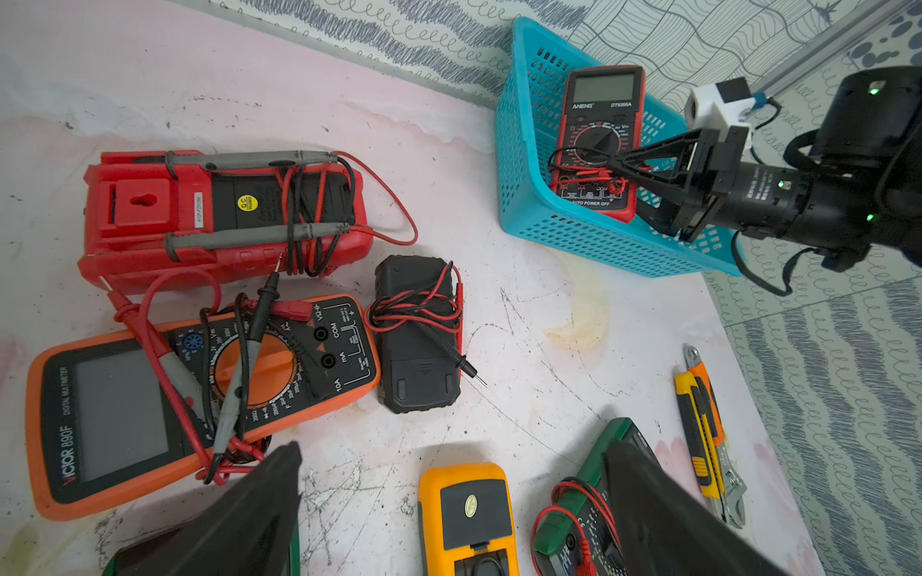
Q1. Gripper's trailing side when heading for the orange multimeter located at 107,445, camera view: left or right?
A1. Right.

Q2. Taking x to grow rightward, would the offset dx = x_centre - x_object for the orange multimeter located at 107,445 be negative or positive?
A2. Positive.

